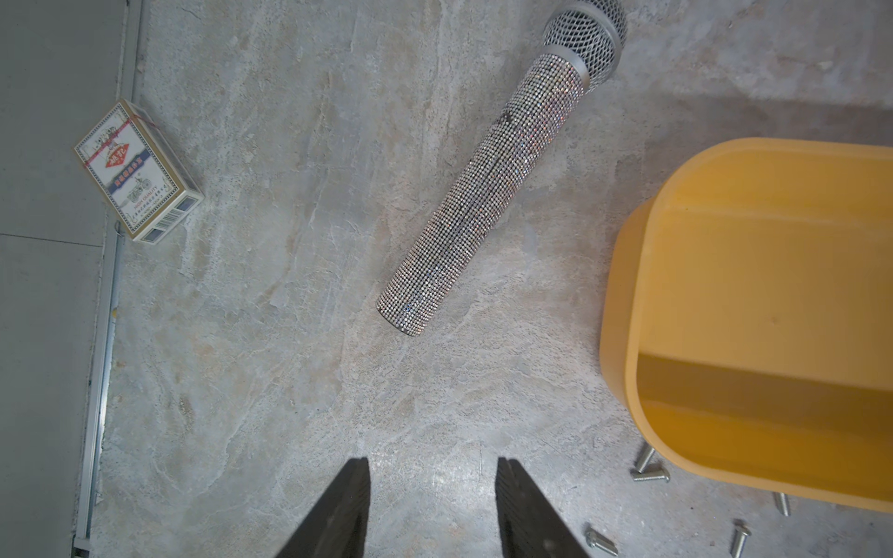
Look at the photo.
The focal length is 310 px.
Input: Robot, how far are your fingertips from the yellow storage box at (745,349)?
[1] 52.6 centimeters
[2] 24.3 centimeters
Output: [2]
Input: Does the glittery microphone lie on the left-hand or right-hand side of the gripper?
[1] left
[2] right
Output: [2]
Input: How much should the hand move up or down, in its own frame, to line up with the glittery microphone?
[1] up by 13.0 centimeters
[2] down by 13.0 centimeters
Output: [1]
